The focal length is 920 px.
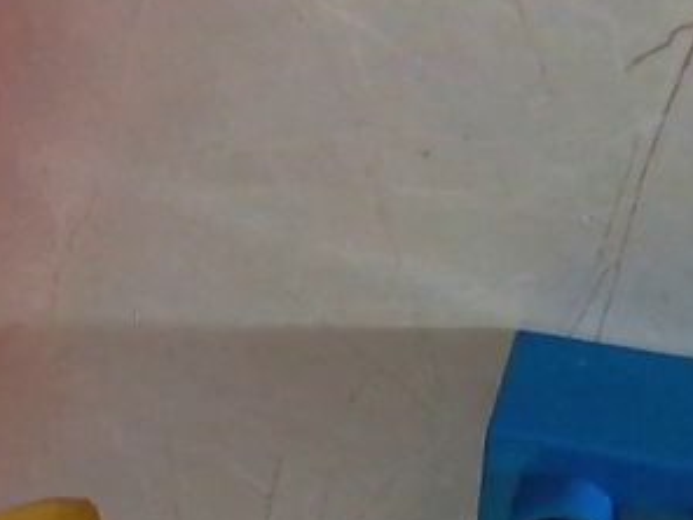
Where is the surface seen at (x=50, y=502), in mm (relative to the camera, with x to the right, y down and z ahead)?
(-28, 23, 92)

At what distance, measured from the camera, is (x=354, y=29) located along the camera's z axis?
0.293ft

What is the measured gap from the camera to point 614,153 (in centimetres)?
8.6

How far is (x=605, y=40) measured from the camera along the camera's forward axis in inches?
3.23

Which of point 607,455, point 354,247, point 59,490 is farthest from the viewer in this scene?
point 59,490

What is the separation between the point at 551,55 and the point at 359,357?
40 millimetres

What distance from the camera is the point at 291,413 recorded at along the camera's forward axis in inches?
4.36

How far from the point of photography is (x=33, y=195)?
0.109 meters

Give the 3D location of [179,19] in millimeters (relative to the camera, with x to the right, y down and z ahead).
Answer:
(-17, -25, 95)

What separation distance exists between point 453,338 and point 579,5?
0.038 metres

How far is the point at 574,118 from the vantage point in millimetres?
86

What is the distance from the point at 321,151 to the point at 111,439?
5.0 cm

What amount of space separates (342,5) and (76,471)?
0.072 meters

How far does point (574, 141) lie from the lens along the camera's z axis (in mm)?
87

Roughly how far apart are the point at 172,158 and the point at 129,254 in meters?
0.014

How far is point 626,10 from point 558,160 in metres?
0.016

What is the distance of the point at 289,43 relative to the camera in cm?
9.2

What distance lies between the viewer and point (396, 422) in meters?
0.107

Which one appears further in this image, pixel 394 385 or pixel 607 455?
pixel 394 385

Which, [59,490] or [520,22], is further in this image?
[59,490]

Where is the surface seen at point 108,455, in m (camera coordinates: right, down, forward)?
(-0.030, 0.025, 0.122)

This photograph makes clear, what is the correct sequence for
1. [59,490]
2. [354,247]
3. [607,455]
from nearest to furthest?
1. [607,455]
2. [354,247]
3. [59,490]
